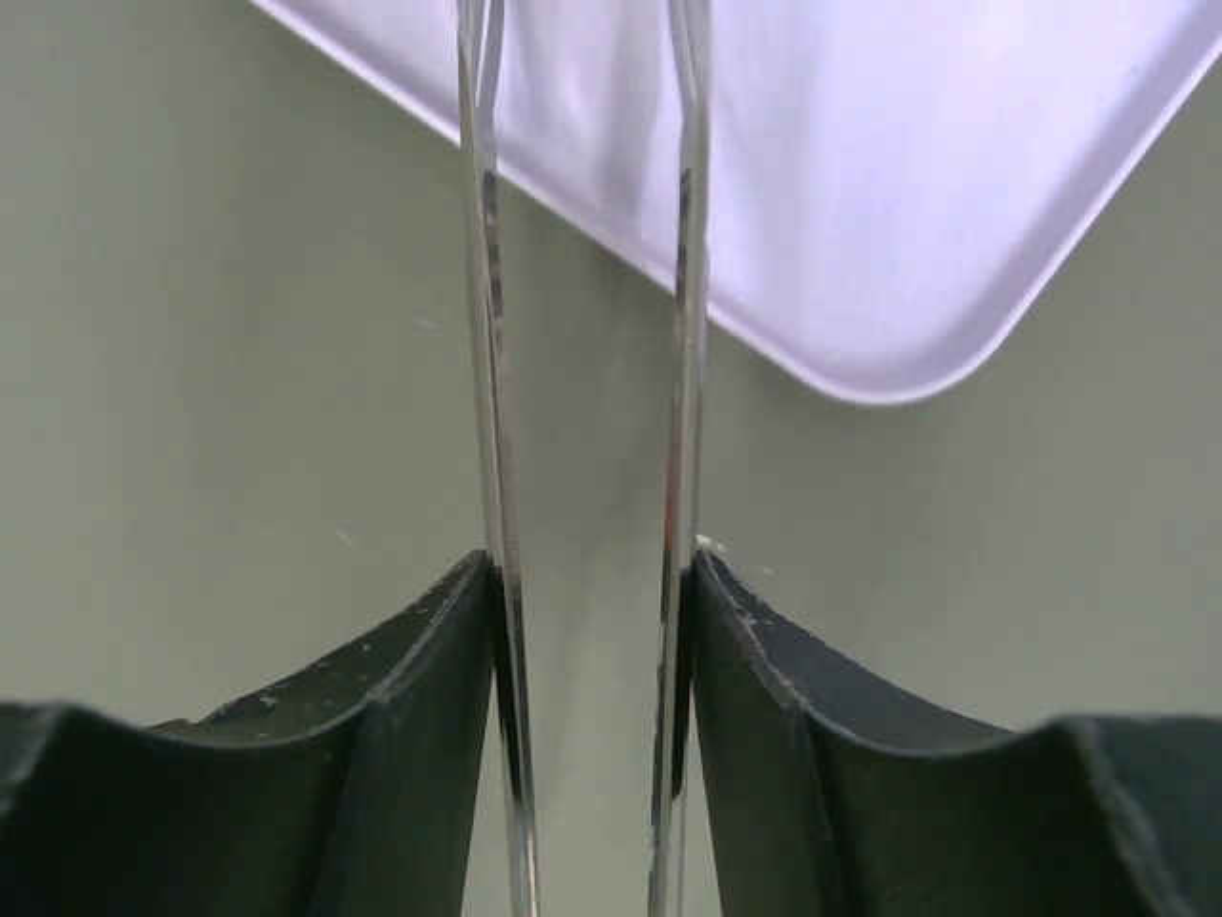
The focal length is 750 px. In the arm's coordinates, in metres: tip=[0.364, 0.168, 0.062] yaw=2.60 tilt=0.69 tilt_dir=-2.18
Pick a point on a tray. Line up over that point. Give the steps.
Tray: pixel (919, 157)
Spot straight below the gripper: (583, 509)
Error right in the picture ~ 0.079 m
Error up in the picture ~ 0.087 m
Picture right, in the arm's axes = (cos(yaw), sin(yaw)) = (cos(2.60), sin(2.60)) = (-0.857, 0.516)
Picture up, in the arm's axes = (-sin(yaw), cos(yaw)) = (-0.516, -0.857)
Move = error right * picture right + error up * picture up = 0.079 * (-0.857, 0.516) + 0.087 * (-0.516, -0.857) = (-0.113, -0.034) m
New position = tip + move = (0.364, 0.168) + (-0.113, -0.034) = (0.251, 0.134) m
Length of the move = sqrt((-0.113)**2 + (-0.034)**2) = 0.118 m
Already lined up (within 0.02 m)? 0.118 >= 0.02, so no
